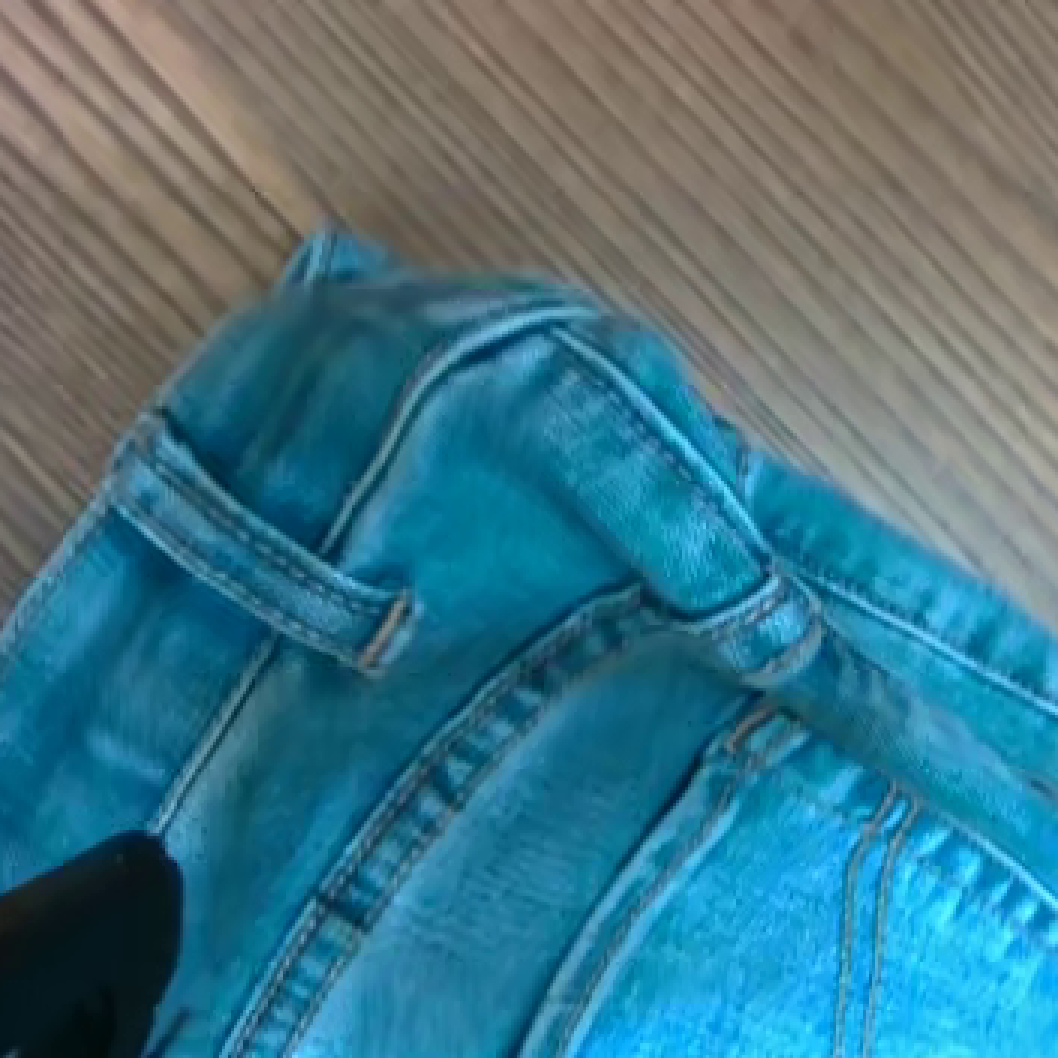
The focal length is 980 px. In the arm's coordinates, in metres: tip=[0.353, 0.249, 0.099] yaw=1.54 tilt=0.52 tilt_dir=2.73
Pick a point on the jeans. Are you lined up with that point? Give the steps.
Jeans: pixel (635, 791)
Spot straight below the gripper: (531, 722)
Gap right in the picture ≈ 0.021 m
Gap up in the picture ≈ -0.015 m
Picture right, in the arm's axes = (cos(yaw), sin(yaw)) = (cos(1.54), sin(1.54)) = (0.031, 1.000)
Picture up, in the arm's axes = (-sin(yaw), cos(yaw)) = (-1.000, 0.031)
Move = gap right · picture right + gap up · picture up = 0.021 · (0.031, 1.000) + (-0.015) · (-1.000, 0.031) = (0.016, 0.021) m
New position = tip + move = (0.353, 0.249) + (0.016, 0.021) = (0.369, 0.270) m
Distance to move = √(0.016² + 0.021²) = 0.026 m
Lined up (within 0.02 m)? 0.026 ≥ 0.02, so no
